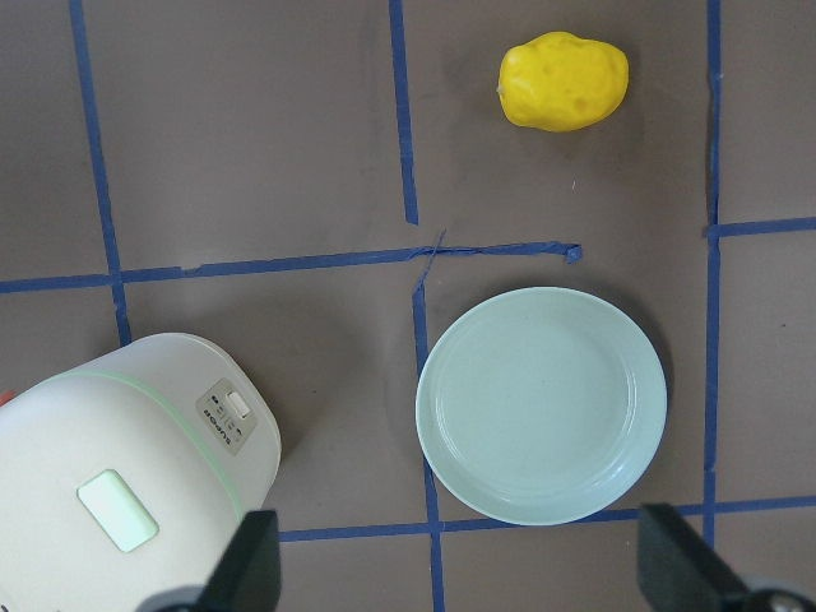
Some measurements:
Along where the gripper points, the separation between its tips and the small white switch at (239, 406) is 10.2 inches.
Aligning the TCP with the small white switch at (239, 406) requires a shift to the left.
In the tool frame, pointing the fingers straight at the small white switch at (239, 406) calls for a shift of 5.3 inches to the left and 1.5 inches down.
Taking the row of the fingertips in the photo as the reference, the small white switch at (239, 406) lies above it.
